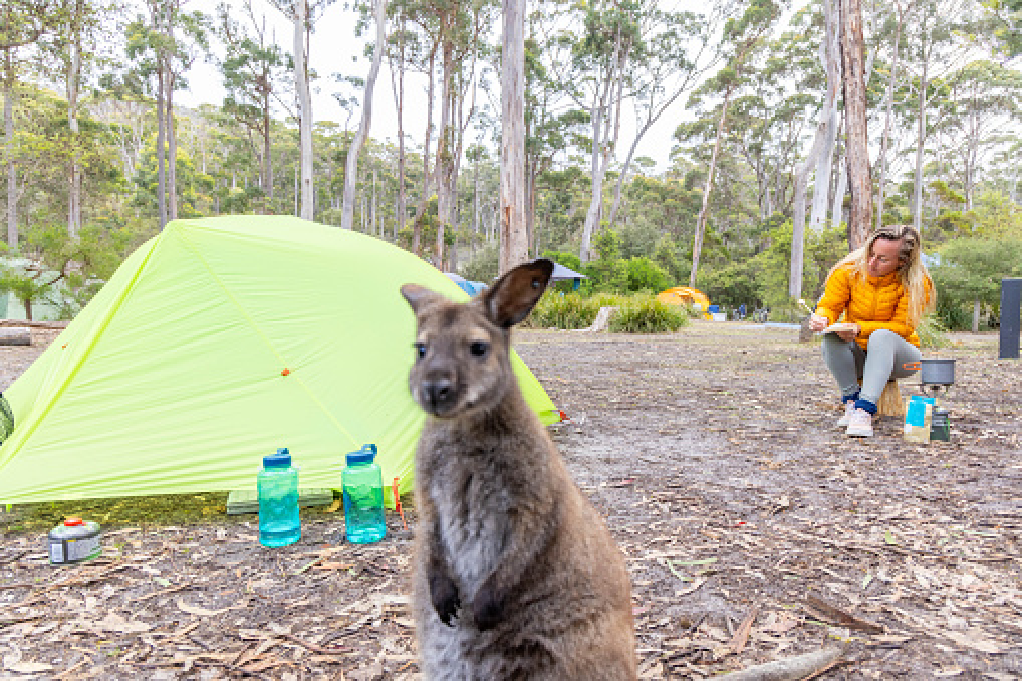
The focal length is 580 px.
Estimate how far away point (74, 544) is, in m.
2.613
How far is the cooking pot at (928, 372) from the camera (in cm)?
441.4
